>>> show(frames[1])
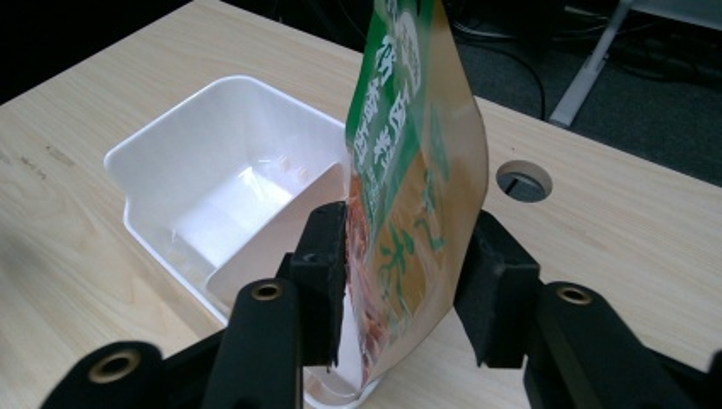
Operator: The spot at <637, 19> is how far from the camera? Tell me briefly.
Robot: About 136.3 cm.
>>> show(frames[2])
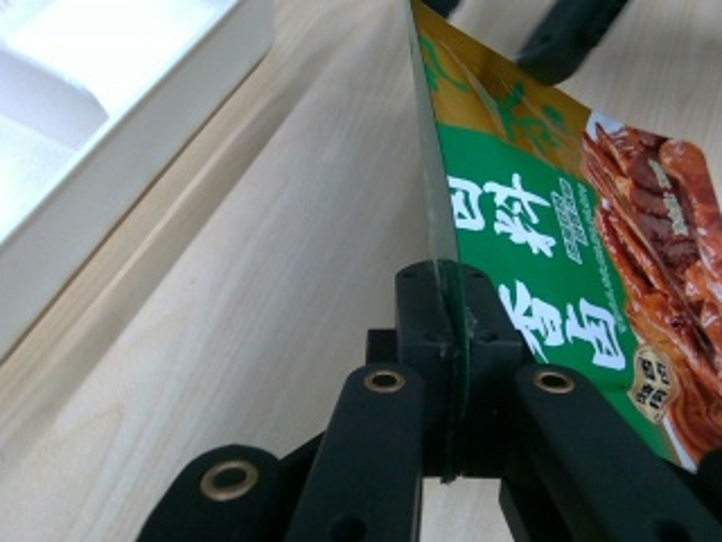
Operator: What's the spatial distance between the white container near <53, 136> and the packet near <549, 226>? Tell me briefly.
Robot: Roughly 21.0 cm in a straight line.
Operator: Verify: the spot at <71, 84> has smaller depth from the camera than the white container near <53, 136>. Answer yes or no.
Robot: Yes.
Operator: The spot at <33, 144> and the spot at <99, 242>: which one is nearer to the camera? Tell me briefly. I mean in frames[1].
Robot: The spot at <99, 242>.
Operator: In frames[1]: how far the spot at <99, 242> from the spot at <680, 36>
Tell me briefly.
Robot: Just about 190.1 cm.
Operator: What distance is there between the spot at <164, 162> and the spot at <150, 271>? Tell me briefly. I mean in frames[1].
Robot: About 9.0 cm.
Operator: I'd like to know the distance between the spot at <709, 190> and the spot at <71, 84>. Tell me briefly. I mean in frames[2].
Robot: It's about 26.9 cm.
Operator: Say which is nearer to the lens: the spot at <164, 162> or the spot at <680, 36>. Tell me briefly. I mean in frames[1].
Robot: Looks like the spot at <164, 162>.
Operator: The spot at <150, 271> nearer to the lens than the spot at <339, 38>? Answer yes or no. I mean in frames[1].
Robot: Yes.
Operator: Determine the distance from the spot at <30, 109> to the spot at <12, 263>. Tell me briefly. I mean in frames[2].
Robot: ~8.3 cm
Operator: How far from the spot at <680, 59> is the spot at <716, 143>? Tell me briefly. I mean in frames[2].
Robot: It's about 6.1 cm.
